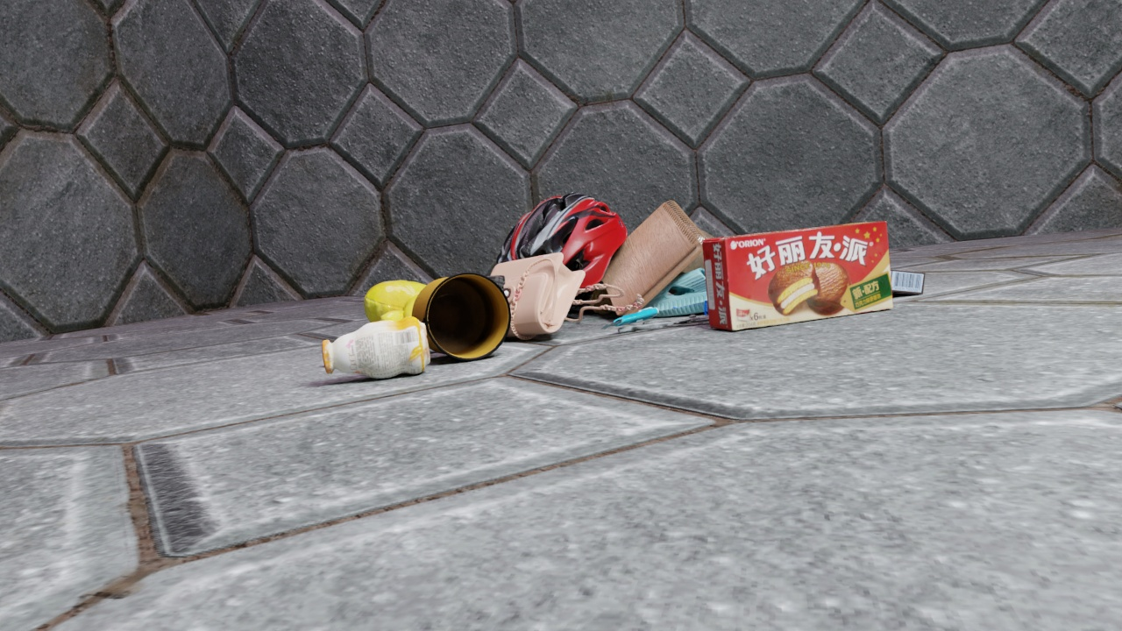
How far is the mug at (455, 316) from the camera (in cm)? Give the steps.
Opposite edges: (411, 314), (510, 314)
Real size ≈ 11.8 cm
Size in the image = 510 - 411 = 99 px
Focal length ≈ 800 px
Depth = focal length * real size / size in the image = 800 * 11.8 / 99 = 95.4 cm
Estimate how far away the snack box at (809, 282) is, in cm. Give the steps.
Opposite edges: (707, 287), (890, 267)
Real size ≈ 23.0 cm
Size in the image = sqrt((890 - 707)^2 + (287 - 267)^2) = 184 px
Depth = focal length * real size / size in the image = 800 * 23.0 / 184 = 100.0 cm
